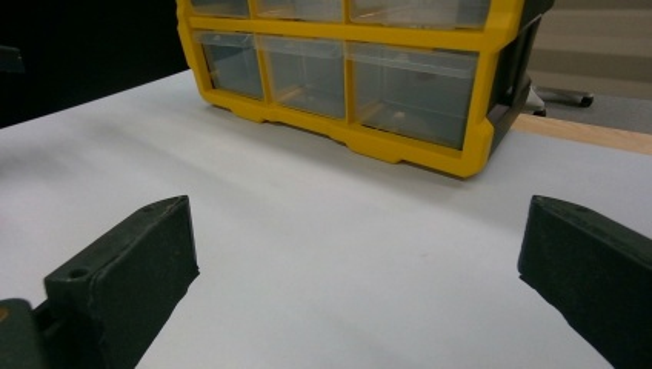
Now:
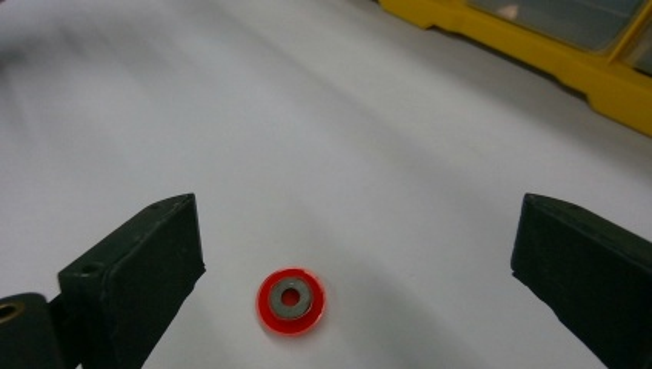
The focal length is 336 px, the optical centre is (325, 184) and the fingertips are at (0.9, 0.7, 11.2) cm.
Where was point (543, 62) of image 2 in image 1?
[320, 129]
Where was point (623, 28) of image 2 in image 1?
[344, 102]
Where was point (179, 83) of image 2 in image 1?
[80, 181]
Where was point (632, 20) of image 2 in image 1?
[344, 96]
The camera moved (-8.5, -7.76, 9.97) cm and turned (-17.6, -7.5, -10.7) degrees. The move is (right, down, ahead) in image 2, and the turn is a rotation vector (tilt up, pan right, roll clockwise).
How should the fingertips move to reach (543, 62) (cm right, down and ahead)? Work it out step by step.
In image 1: (320, 129)
Lens distortion: small
With the camera's turn undone = (320, 129) rotated by (17.6, 7.5, 10.7) degrees = (388, 17)
Disparity in x = 388 − 543 = -155 px
Pixels from centre = 388 − 325 = 63 px
Depth = (focal length × move right − pixels from centre × move ahead) ÷ disparity = (336 × (-8.5) − 63 × 9.97) ÷ (-155) = (-2856 − 628.11) ÷ (-155) = -3484.11 ÷ (-155) = 22.5 cm
Right of the camera ≈ 14.8 cm
Down from the camera ≈ -8.3 cm
From the fingertips = (right, down, depth) − fingertips = (14.8, -8.3, 22.5) − (0.9, 0.7, 11.2) = (13.9, -9.0, 11.3) cm
Is that point where the fingertips would close? no
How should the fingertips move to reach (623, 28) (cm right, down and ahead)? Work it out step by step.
In image 1: (344, 102)
Lens distortion: small
With the camera's turn undone = (344, 102) rotated by (17.6, 7.5, 10.7) degrees = (423, -12)
Disparity in x = 423 − 623 = -200 px
Pixels from centre = 423 − 325 = 98 px
Depth = (focal length × move right − pixels from centre × move ahead) ÷ disparity = (336 × (-8.5) − 98 × 9.97) ÷ (-200) = (-2856 − 977.06) ÷ (-200) = -3833.06 ÷ (-200) = 19.2 cm
Right of the camera ≈ 17.2 cm
Down from the camera ≈ -9.0 cm
From the fingertips = (right, down, depth) − fingertips = (17.2, -9.0, 19.2) − (0.9, 0.7, 11.2) = (16.3, -9.7, 8.0) cm
Is that point where the fingertips would close? no
